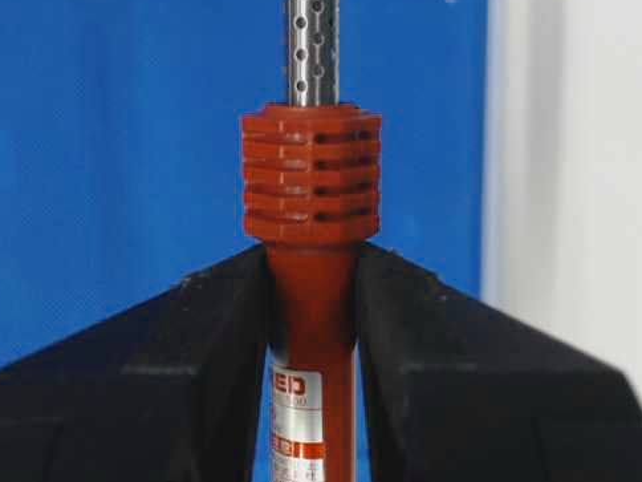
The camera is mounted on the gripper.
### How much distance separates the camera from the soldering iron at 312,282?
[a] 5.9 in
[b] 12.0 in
a

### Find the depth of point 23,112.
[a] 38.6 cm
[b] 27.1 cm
b

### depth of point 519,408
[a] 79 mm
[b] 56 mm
a

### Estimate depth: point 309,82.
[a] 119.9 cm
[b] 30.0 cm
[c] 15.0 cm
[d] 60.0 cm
c

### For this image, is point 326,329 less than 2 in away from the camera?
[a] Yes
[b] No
b

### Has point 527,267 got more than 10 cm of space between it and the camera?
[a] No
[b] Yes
b

